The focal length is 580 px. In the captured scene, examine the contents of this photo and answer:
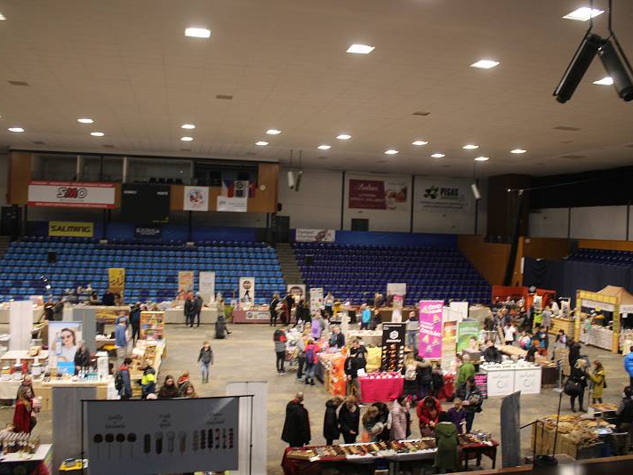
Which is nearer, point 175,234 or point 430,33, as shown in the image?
point 430,33

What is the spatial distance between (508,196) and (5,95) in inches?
902

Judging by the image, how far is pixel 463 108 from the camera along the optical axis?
1272cm

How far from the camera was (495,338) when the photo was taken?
1706 cm

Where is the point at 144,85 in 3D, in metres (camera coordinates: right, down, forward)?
(-3.45, -3.04, 11.69)

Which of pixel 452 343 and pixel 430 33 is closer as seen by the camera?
pixel 430 33

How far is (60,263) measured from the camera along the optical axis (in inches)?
960

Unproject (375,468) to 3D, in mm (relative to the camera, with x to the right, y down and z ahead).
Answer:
(824, 3215, 8107)

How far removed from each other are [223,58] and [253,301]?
569 inches

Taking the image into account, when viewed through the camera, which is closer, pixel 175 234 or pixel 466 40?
pixel 466 40

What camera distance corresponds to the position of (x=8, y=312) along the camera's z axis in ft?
65.6

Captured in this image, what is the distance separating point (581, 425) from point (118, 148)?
19.9m

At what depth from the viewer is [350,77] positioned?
1037 centimetres

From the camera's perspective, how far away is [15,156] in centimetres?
2399

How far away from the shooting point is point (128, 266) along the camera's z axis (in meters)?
24.8

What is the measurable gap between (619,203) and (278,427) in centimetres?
2092

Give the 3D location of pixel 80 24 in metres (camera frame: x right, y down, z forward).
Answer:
(-3.23, -2.91, 7.97)

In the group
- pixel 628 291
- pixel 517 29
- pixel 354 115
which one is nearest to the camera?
pixel 517 29

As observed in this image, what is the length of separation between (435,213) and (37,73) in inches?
966

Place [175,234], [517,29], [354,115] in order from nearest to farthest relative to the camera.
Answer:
[517,29]
[354,115]
[175,234]

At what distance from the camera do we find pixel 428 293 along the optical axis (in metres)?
26.7

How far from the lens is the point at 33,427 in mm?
9092

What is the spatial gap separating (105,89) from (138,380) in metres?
6.04
